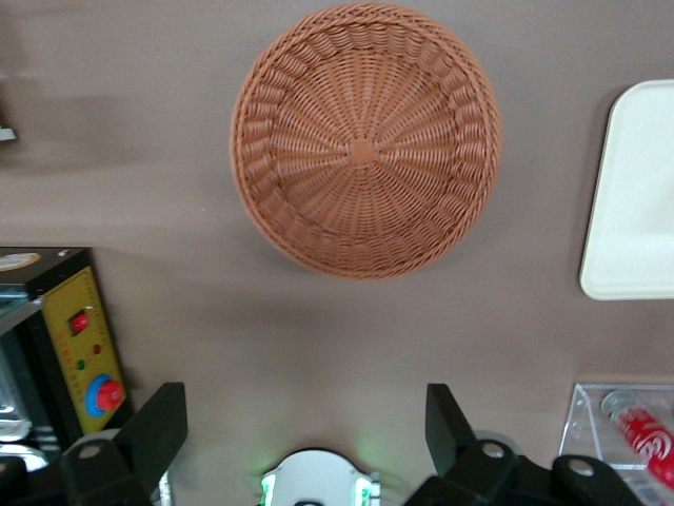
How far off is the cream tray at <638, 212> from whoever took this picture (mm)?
498 millimetres
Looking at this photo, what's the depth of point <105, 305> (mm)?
600 millimetres
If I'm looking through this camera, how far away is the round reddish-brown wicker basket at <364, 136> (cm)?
47.4 centimetres
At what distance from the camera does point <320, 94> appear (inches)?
18.1 inches
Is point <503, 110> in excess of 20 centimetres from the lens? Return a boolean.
True
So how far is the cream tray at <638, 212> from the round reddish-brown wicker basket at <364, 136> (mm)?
349 millimetres
